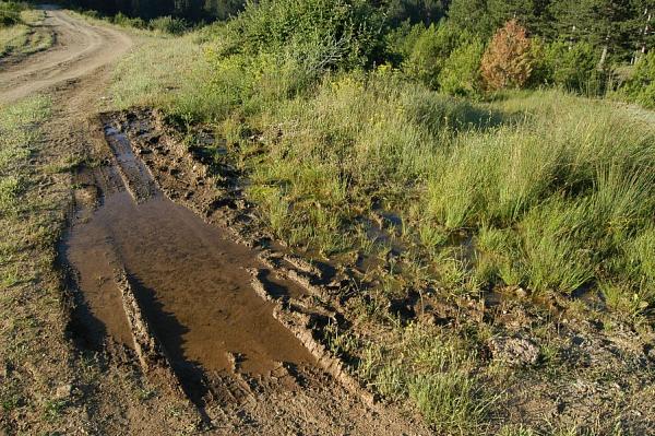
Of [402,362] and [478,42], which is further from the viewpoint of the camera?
[478,42]

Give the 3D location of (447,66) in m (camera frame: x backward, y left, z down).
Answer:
(-31.03, -7.75, -9.83)

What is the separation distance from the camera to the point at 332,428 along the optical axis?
2.72 meters

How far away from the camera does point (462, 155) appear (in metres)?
5.60

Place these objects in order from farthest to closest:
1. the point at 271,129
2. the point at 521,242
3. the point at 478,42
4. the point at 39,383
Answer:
the point at 478,42 → the point at 271,129 → the point at 521,242 → the point at 39,383

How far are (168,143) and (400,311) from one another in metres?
4.98

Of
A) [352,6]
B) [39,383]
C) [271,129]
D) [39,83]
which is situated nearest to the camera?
[39,383]

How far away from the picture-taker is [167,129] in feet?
25.4

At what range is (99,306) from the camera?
12.2 ft

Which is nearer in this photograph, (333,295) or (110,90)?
(333,295)

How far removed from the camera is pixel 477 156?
5.41 metres

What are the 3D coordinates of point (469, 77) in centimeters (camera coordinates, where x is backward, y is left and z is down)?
(-2773, -825, -816)

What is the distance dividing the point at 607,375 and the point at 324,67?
7829 millimetres

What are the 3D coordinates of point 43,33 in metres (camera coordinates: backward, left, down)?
(-22.59, 13.42, -8.71)

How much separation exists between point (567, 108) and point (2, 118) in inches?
361

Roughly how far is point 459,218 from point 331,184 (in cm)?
157

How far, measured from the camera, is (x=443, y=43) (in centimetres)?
3669

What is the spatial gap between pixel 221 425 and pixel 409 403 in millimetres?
1106

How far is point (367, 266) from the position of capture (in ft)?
14.3

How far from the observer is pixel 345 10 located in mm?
9586

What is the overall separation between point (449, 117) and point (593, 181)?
3094 millimetres

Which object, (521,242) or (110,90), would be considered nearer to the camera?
(521,242)

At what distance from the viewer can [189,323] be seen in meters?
3.61
